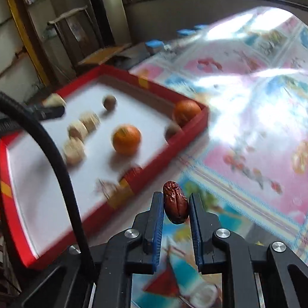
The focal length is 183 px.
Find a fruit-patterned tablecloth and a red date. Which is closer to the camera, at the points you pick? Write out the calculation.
Fruit-patterned tablecloth: at (275, 108), depth ≈ 23.1 cm
Red date: at (175, 202), depth ≈ 11.5 cm
Comparison: 11.5 < 23.1
Answer: red date
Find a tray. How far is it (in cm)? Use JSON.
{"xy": [191, 128], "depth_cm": 19.5}
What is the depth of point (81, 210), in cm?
16.5
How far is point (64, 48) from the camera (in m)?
1.234
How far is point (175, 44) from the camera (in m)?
0.353
